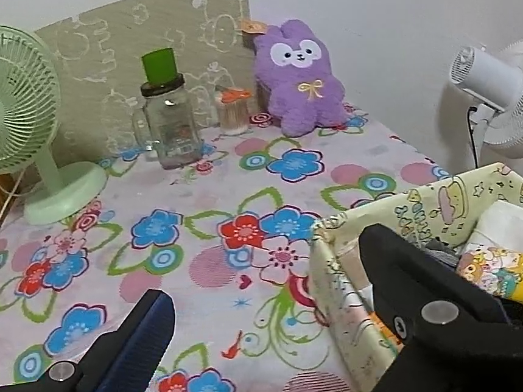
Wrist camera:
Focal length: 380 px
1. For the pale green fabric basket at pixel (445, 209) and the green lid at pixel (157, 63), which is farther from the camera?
the green lid
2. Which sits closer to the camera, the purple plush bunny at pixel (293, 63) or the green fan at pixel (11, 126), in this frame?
the green fan
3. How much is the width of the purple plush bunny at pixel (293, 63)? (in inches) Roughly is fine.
about 5 in
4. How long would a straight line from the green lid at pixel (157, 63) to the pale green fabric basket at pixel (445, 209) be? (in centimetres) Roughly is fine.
about 45 cm
